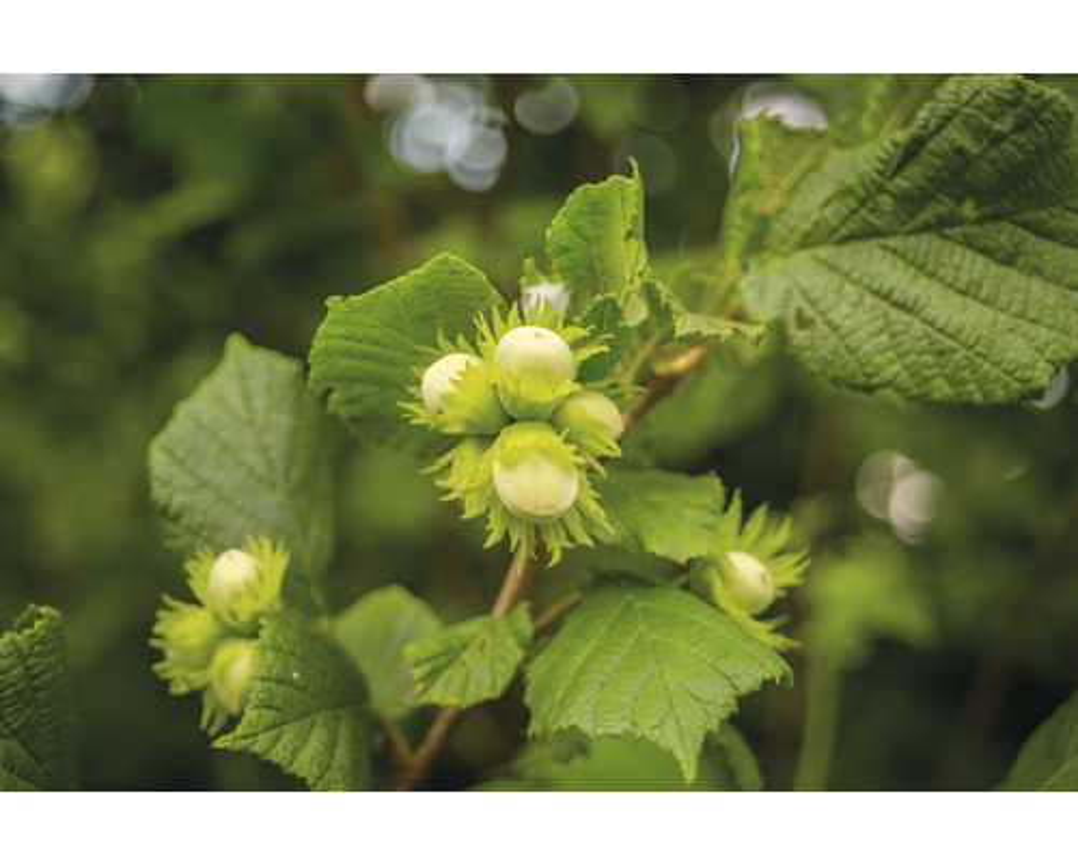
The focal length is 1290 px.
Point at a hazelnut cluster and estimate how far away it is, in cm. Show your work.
Location: (522, 430)
Opposite edges: (496, 318), (555, 562)
Span in pixels = √((555 - 496)² + (562 - 318)²) = 251 px
Real span ≈ 4.3 cm
Distance from the camera = focal length · real span / span in pixels = 1290 · 4.3 / 251 = 22.1 cm
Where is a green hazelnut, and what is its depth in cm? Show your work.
Location: (535, 473)
Opposite edges: (516, 423), (553, 518)
Span in pixels = √((553 - 516)² + (518 - 423)²) = 102 px
Real span ≈ 1.7 cm
Distance from the camera = focal length · real span / span in pixels = 1290 · 1.7 / 102 = 21.5 cm
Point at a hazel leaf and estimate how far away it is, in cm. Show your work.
Location: (249, 467)
Opposite edges: (229, 337), (292, 603)
Span in pixels = √((292 - 229)² + (603 - 337)²) = 273 px
Real span ≈ 6.2 cm
Distance from the camera = focal length · real span / span in pixels = 1290 · 6.2 / 273 = 29.3 cm
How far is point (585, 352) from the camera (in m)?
0.224
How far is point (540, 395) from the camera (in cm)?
22.1
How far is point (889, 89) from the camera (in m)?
0.277
